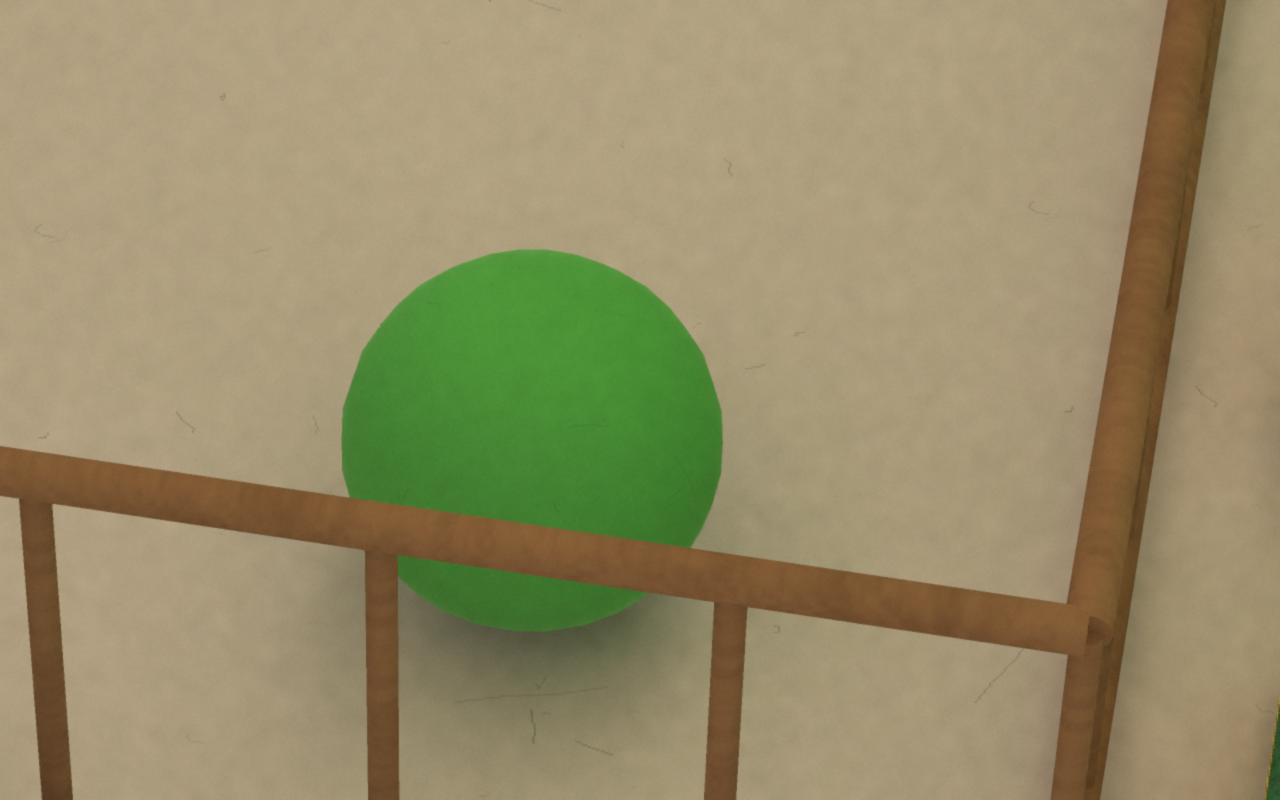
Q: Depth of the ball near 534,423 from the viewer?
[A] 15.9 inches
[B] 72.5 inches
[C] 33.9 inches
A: [C] 33.9 inches
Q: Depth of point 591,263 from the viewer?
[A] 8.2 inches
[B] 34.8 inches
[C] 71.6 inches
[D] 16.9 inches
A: [B] 34.8 inches
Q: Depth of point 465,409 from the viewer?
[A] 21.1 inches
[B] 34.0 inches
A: [B] 34.0 inches
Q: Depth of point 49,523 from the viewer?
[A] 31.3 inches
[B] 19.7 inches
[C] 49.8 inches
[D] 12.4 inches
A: [A] 31.3 inches
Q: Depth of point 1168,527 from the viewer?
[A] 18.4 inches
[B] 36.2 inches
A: [B] 36.2 inches
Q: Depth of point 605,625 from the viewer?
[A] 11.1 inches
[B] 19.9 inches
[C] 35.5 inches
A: [C] 35.5 inches
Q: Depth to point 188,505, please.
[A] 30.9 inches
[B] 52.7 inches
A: [A] 30.9 inches
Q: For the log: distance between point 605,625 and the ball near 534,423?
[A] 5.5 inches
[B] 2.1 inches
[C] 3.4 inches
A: [B] 2.1 inches
